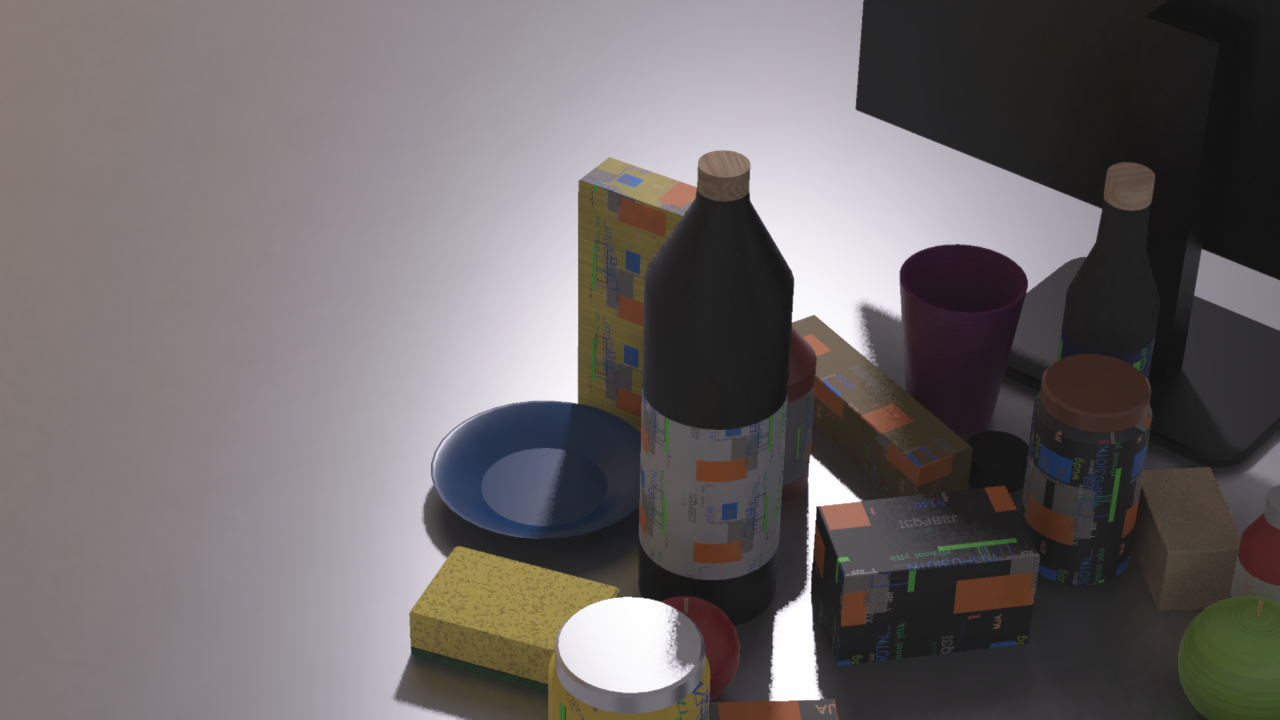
<question>Is distance camera to the spot at pixel <564, 238> smaller than 0.94m?</question>
<answer>no</answer>
<question>How far into the scene is the box at pixel <923, 575>, counting from the camera, in m?</question>
<answer>1.58m</answer>
<question>I wonder if the spot at pixel <623, 359> is further away from the camera than the bottle at pixel <715, 400>.</question>
<answer>yes</answer>
<question>If you stretched a string from the box at pixel <923, 575> straight to the bottle at pixel <715, 400>, how long would it be, in m?</question>
<answer>0.17m</answer>
<question>Between the spot at pixel <1167, 355> and the spot at pixel <541, 665>, which is further from where the shot was taken?</question>
<answer>the spot at pixel <1167, 355></answer>
<question>What distance separates the spot at pixel <564, 238> from the spot at pixel <1167, 355>, in m?</question>
<answer>0.47m</answer>
<question>Please tell me the depth of the spot at pixel <845, 334> as seen from the camera. Answer in m.</question>
<answer>1.90m</answer>
<question>For this image, determine the depth of the spot at pixel <1128, 105>. Answer in m.</question>
<answer>1.79m</answer>
